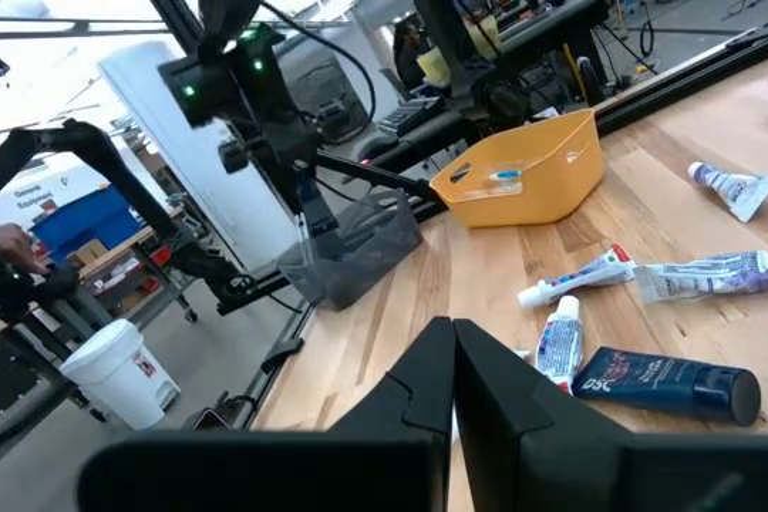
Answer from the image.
What distance lies between the orange bin at pixel 539,184 and the tips of the gripper, in inches? Roughly is fine. Answer: 17 inches
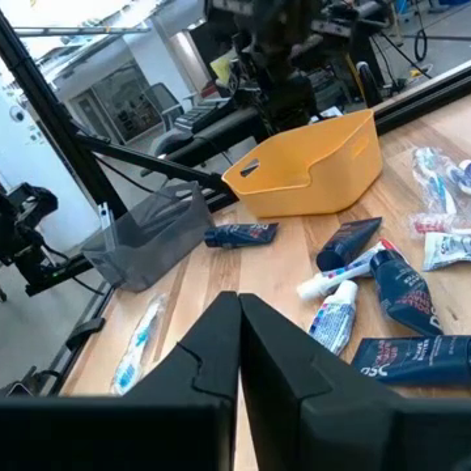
What distance lies between the black-navy tube at pixel 442,360 and the tips of the gripper, in inches? Roughly is fine. Answer: 8 inches
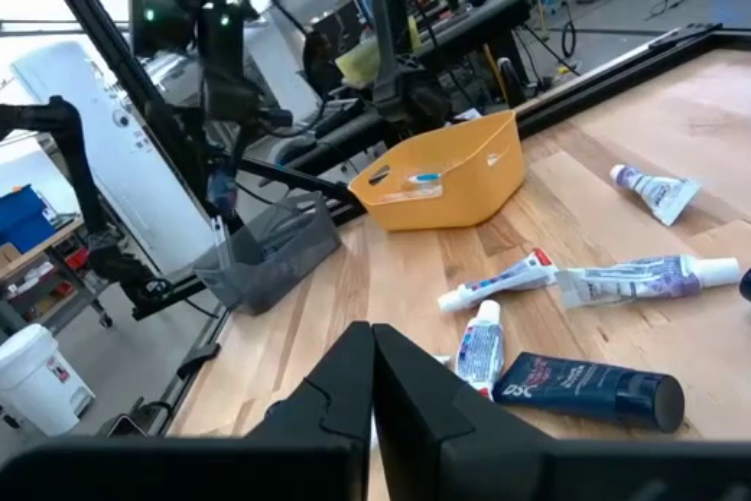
What distance lies between the orange bin at pixel 444,179 and the tips of the gripper, in inches? Roughly is fine. Answer: 16 inches
